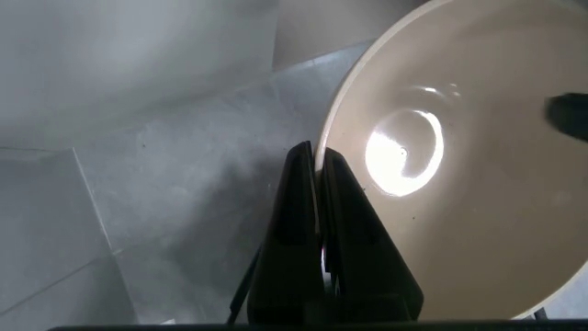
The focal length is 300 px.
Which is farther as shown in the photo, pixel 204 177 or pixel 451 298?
pixel 204 177

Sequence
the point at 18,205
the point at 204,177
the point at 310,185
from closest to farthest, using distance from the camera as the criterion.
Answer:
the point at 310,185 → the point at 18,205 → the point at 204,177

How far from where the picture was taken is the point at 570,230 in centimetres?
13.5

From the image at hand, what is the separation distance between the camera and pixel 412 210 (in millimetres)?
162

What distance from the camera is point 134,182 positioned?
0.601 m

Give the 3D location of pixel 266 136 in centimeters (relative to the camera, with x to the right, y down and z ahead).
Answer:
(-5.3, -6.8, 63.6)

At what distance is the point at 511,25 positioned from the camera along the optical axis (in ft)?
0.395

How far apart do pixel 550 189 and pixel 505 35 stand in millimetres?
77

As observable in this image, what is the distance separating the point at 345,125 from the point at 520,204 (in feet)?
0.325

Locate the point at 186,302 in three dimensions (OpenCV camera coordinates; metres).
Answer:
(-0.223, 0.285, 0.637)

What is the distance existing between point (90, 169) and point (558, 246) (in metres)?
0.687

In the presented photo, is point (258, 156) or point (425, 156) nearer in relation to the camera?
point (425, 156)

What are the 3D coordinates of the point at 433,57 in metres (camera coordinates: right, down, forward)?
(0.063, -0.050, 0.134)

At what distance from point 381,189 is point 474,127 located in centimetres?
5.8

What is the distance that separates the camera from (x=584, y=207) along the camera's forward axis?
0.134 meters

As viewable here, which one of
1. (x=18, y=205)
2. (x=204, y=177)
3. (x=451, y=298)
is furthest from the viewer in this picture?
(x=204, y=177)

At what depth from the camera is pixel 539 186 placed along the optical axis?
14.6cm

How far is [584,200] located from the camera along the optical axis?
5.28 inches

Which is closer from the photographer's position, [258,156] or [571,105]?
[571,105]

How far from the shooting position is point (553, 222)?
14.0 cm

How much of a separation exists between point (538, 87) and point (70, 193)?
0.661 m

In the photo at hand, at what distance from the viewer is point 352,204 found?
3.48 inches

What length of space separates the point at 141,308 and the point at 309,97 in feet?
1.844
